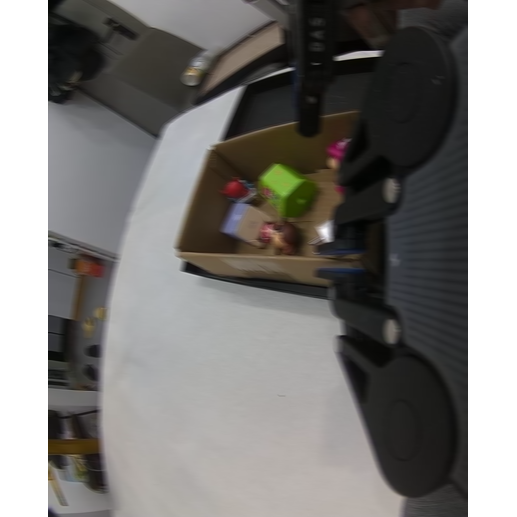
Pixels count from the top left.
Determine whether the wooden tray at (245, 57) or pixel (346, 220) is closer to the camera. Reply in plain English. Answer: For the wooden tray at (245, 57) versus pixel (346, 220), closer to the camera is pixel (346, 220).
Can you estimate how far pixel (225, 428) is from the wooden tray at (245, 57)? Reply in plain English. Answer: The real-world distance between the wooden tray at (245, 57) and pixel (225, 428) is approximately 101.8 centimetres.
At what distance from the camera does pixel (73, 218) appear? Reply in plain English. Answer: Pixel (73, 218) lies at roughly 111.5 centimetres from the camera.
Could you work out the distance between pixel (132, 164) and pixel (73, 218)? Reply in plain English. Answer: The vector from pixel (132, 164) to pixel (73, 218) has a length of 56.8 centimetres.
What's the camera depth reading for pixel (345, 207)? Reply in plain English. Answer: The depth of pixel (345, 207) is 9.1 centimetres.
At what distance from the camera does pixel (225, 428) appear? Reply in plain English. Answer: Relative to the camera, pixel (225, 428) sits at a depth of 28.2 centimetres.
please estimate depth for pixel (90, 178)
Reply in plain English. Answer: The distance between the lens and pixel (90, 178) is 117.6 centimetres.
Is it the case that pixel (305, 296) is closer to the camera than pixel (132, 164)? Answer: yes
